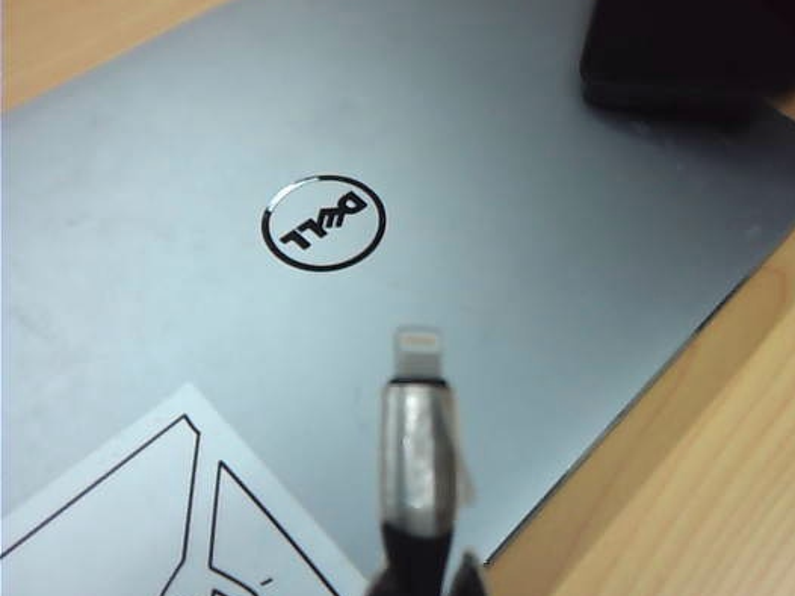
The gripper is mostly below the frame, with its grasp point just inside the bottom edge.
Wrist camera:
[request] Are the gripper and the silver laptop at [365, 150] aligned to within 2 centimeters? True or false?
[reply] false
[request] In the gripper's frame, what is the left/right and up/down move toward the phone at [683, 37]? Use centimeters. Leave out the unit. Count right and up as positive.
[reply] (+8.0, +4.0)
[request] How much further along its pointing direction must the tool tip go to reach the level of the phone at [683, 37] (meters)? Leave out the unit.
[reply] 0.221
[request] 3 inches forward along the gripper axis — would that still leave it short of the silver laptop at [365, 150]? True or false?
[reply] true
